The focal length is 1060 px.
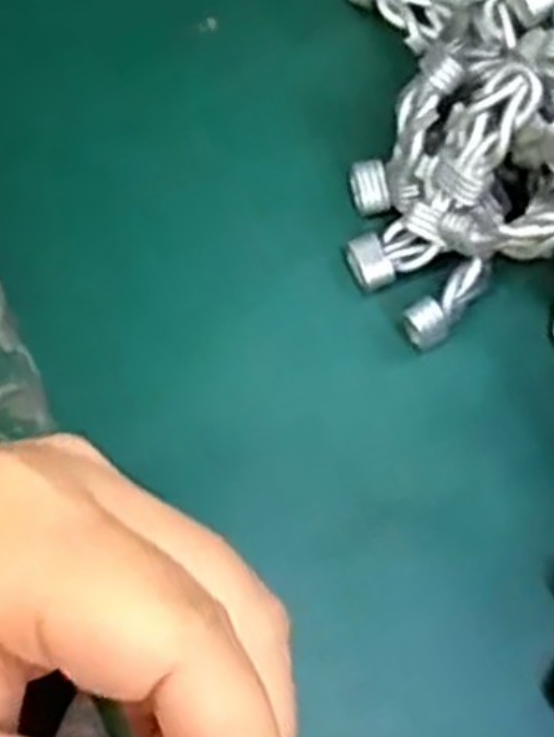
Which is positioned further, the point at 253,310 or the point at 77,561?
the point at 253,310

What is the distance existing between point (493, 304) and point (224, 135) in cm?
9.1

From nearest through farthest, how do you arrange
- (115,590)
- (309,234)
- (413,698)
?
1. (115,590)
2. (413,698)
3. (309,234)

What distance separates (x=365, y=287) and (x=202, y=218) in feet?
0.17

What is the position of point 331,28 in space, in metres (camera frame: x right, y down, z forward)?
(0.016, -0.103, 0.309)

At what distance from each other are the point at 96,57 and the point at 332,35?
0.236ft

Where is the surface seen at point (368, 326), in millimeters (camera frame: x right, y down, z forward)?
(25, -12, 286)

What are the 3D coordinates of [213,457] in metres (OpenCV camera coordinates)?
(-0.016, 0.022, 0.274)

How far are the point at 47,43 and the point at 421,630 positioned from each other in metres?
0.20

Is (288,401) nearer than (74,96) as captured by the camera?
Yes

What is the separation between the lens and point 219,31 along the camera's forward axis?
31.1 cm

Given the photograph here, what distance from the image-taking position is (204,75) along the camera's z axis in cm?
30.8

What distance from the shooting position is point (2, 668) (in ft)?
0.59

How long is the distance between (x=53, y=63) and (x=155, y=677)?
0.21 metres

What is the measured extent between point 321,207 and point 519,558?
0.352ft

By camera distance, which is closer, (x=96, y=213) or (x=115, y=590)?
(x=115, y=590)

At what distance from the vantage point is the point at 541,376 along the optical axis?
287 mm

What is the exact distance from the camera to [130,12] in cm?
31.5

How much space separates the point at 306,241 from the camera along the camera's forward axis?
29.3 cm

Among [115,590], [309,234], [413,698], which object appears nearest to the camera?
[115,590]

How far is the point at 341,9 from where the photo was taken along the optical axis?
312mm

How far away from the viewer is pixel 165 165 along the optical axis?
0.30 metres

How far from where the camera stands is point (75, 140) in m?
0.31
